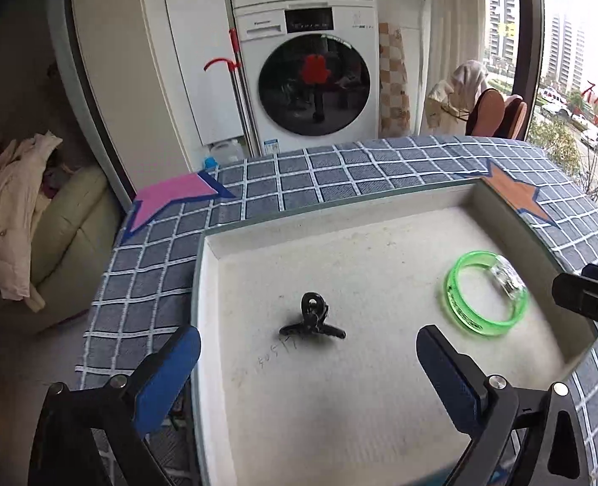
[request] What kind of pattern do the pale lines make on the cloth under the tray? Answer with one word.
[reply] Grid
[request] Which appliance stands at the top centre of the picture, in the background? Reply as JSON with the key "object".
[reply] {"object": "washing machine"}
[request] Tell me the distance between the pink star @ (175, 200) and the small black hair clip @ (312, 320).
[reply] 26 centimetres
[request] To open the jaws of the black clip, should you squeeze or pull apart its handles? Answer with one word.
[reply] Squeeze
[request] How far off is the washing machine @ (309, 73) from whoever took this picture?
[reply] 93 centimetres
